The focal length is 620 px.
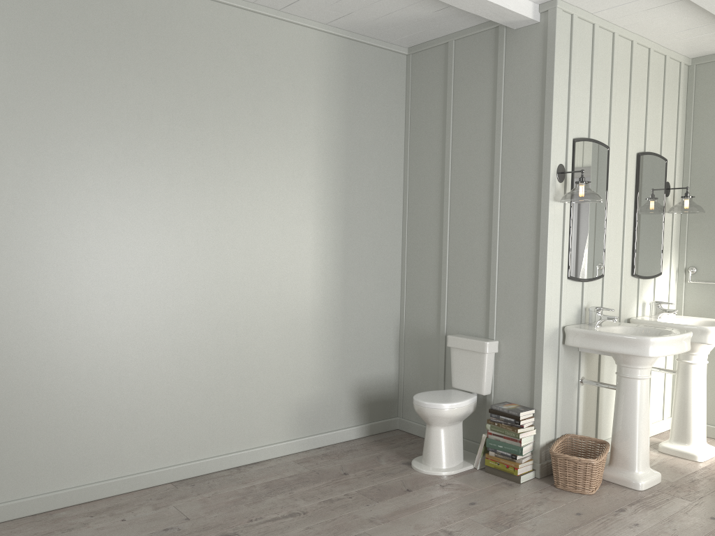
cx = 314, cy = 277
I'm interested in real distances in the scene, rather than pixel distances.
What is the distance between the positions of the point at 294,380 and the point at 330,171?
4.56 ft

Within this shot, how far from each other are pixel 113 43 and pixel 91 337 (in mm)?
1518

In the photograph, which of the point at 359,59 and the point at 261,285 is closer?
the point at 261,285

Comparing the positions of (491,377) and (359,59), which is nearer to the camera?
(491,377)

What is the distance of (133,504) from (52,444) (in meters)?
0.52

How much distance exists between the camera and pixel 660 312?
168 inches

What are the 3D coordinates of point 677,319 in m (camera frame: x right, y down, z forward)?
(2.54, 0.30, 4.32)

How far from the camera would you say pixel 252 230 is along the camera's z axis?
3740mm

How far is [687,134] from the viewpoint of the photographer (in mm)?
4593

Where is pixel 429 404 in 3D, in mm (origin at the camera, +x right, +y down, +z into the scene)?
(682, 755, 3673)

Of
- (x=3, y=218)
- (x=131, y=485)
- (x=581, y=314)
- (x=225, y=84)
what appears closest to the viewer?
(x=3, y=218)

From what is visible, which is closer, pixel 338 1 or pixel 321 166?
pixel 338 1

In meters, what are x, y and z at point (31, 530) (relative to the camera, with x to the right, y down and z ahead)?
(-1.33, 1.19, 2.89)

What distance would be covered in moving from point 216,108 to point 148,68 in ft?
1.42

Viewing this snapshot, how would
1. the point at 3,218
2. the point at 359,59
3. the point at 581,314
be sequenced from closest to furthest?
the point at 3,218 < the point at 581,314 < the point at 359,59

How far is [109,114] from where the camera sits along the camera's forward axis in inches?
125

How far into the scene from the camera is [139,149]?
129 inches

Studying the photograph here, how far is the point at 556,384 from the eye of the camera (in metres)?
3.73

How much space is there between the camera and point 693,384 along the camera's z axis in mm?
4055

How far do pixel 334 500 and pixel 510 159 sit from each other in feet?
7.40

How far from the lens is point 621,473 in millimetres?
3589

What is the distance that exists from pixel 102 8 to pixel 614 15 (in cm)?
296

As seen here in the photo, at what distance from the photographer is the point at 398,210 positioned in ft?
14.7
